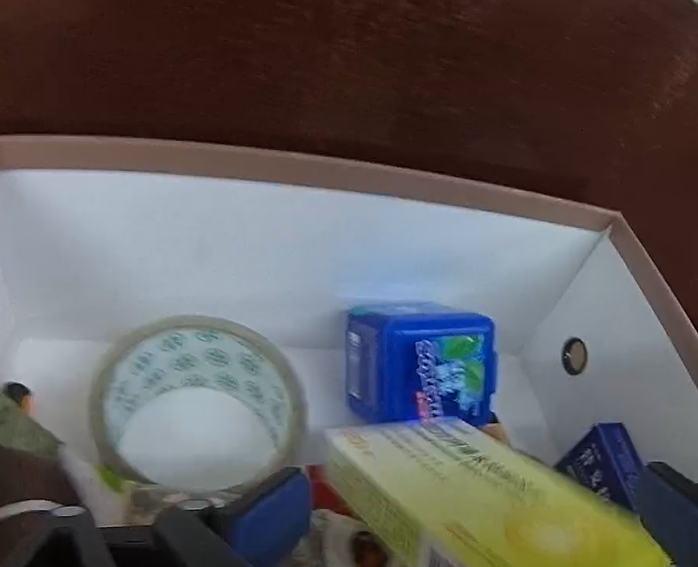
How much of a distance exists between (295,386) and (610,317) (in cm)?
15.8

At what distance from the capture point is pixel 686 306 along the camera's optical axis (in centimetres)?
36.9

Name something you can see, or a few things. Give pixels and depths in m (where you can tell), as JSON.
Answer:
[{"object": "blurred yellow medicine box", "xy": [493, 518]}, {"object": "dark brown headboard", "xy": [298, 11], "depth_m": 0.196}, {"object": "white open box", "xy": [268, 242], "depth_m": 0.249}, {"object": "dark blue packet", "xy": [600, 464], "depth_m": 0.243}, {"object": "blue mint tin", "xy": [419, 363], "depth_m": 0.242}, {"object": "tape roll", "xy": [197, 397], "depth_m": 0.266}]

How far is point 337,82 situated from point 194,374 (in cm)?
14.3

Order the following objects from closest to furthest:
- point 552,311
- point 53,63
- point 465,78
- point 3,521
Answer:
point 3,521 < point 53,63 < point 465,78 < point 552,311

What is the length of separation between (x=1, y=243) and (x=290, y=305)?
0.453ft

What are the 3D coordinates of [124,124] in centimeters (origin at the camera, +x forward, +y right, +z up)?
(21.1, -9.1, 6.3)

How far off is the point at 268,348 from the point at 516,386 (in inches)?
6.08

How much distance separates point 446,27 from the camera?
8.23 inches

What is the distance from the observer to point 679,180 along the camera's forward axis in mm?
283

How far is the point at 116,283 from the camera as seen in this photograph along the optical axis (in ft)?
0.808

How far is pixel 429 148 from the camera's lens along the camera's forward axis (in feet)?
0.810

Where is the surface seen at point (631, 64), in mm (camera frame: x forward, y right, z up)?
(229, 124, 104)

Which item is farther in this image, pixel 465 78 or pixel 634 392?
pixel 634 392

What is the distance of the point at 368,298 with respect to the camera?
0.911ft

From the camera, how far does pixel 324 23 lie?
20.1 centimetres

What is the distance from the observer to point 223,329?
24.8 cm

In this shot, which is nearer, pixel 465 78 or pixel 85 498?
pixel 85 498
